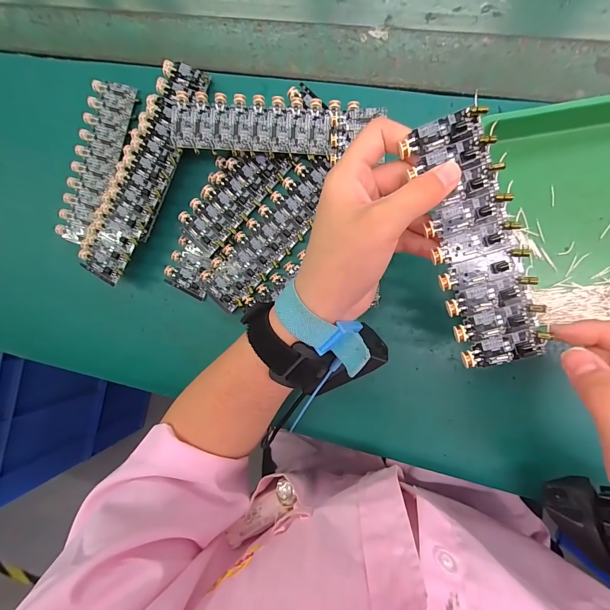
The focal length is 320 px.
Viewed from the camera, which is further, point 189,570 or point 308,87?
point 308,87

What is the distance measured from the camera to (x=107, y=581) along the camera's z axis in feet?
0.522

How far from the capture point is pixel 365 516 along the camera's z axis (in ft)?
0.645

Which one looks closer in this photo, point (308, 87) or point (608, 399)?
point (608, 399)

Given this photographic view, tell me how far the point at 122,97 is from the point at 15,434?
749 millimetres

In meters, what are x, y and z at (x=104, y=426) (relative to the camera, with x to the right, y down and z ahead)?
(-0.568, 0.343, 0.911)

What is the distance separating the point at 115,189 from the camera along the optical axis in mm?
284

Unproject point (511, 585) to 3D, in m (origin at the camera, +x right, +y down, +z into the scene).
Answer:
(0.105, 0.142, 0.163)

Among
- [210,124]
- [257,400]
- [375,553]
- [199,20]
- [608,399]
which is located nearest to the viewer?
[608,399]

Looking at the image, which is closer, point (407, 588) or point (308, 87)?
point (407, 588)

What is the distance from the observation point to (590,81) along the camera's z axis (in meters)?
0.241

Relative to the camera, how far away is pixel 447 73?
0.258m

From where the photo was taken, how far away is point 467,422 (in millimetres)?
265

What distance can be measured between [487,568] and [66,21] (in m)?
0.542

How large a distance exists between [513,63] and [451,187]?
0.169m

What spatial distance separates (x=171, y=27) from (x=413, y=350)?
364mm

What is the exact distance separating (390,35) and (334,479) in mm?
381

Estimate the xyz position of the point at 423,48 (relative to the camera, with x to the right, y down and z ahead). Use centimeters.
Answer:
(9.6, -20.7, 26.0)

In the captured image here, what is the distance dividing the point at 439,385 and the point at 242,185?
0.784 ft

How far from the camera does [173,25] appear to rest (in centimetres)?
29.6

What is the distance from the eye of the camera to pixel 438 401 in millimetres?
269

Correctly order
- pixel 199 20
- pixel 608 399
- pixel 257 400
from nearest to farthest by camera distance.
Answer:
pixel 608 399 → pixel 257 400 → pixel 199 20

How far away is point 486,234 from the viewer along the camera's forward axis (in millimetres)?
179
